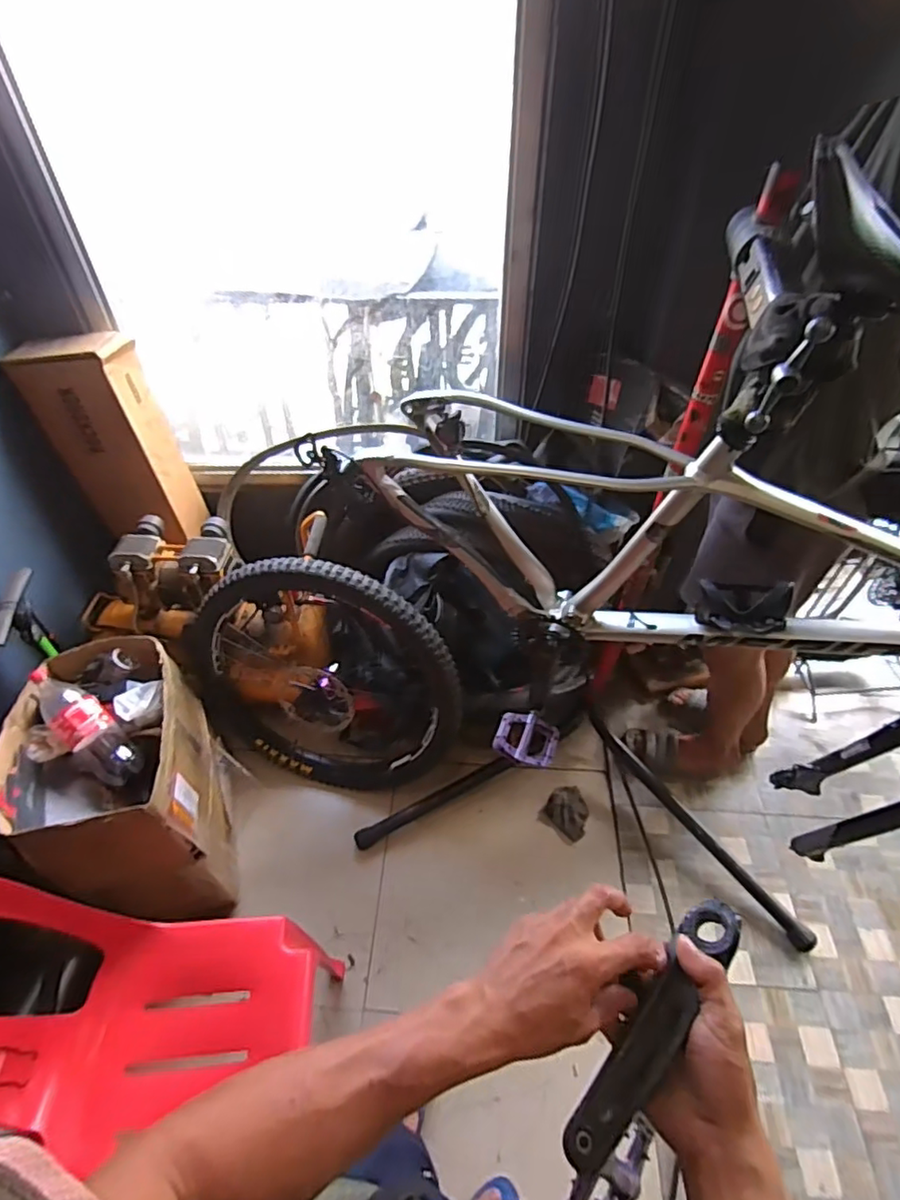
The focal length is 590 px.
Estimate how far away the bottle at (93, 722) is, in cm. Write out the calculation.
Endpoints: (37, 707), (142, 765)
True span ≈ 24.5 cm
Span in pixels = √((142 - 37)² + (765 - 707)²) = 120 px
Depth = focal length × true span / span in pixels = 590 × 24.5 / 120 = 120.5 cm
